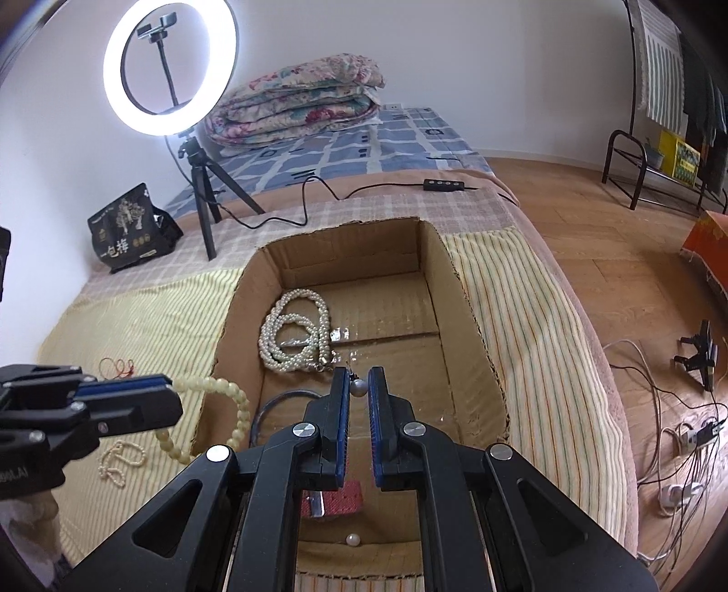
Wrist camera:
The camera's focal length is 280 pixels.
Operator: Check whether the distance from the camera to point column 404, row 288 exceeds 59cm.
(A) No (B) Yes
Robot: A
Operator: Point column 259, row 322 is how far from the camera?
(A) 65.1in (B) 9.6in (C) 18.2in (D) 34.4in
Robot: B
